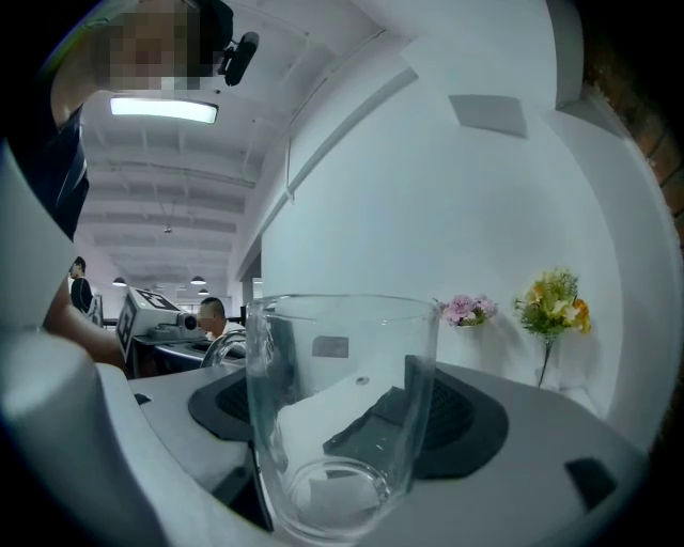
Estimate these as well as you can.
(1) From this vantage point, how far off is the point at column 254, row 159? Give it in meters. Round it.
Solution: Looks like 2.16 meters.
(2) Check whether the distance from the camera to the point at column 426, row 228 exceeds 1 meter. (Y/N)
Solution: N
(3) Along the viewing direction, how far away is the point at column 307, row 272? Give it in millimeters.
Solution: Depth: 1071 millimeters.
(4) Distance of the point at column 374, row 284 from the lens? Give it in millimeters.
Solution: 655 millimeters or so.
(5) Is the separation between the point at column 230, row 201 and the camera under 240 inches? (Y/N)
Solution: Y
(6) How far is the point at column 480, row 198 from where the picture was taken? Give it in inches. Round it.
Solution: Close to 14 inches.
